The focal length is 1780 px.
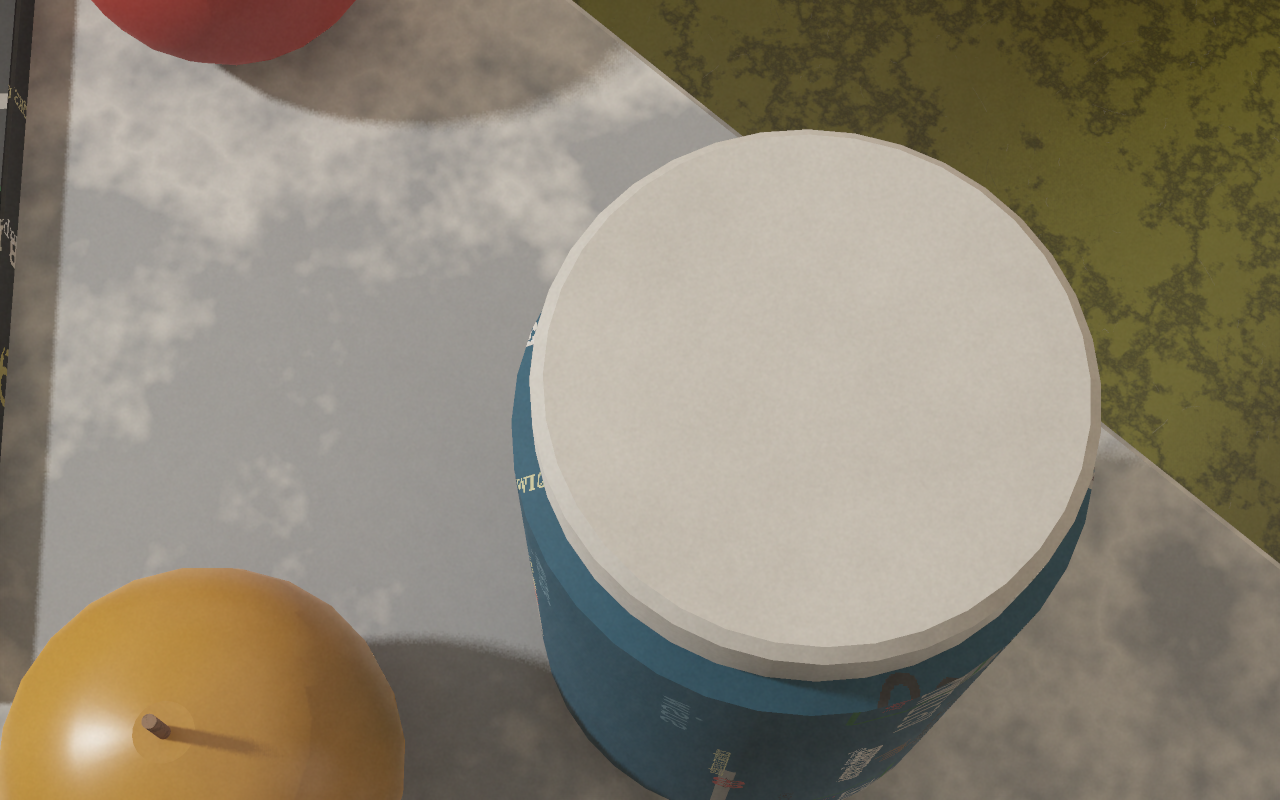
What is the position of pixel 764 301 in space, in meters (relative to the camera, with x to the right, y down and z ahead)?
(0.018, -0.014, 0.258)

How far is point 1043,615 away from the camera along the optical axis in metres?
0.39

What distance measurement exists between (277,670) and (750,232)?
12.0 centimetres

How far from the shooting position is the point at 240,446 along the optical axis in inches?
15.60

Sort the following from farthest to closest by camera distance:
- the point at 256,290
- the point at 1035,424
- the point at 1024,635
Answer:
the point at 256,290 → the point at 1024,635 → the point at 1035,424

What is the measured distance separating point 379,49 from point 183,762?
7.69 inches

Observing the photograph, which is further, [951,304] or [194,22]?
[194,22]

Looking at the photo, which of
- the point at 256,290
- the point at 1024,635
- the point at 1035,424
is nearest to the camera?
the point at 1035,424

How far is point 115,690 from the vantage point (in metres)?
0.31

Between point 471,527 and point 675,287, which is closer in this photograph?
point 675,287

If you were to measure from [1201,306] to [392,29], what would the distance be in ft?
3.43

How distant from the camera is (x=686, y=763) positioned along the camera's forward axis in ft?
1.04

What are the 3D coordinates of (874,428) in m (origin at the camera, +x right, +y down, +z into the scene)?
(0.033, 0.004, 0.251)

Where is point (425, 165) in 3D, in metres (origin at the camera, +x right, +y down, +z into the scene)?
(-0.051, -0.055, 0.421)

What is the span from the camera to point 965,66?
1.43 m

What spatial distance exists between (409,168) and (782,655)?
0.21 meters

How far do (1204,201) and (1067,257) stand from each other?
121 mm

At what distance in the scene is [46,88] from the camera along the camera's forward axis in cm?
42.7

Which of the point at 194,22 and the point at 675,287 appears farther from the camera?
the point at 194,22

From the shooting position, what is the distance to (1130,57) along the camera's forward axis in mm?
1434

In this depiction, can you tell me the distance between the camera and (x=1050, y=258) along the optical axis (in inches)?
10.32

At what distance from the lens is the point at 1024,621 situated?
262 mm

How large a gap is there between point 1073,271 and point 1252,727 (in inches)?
40.32
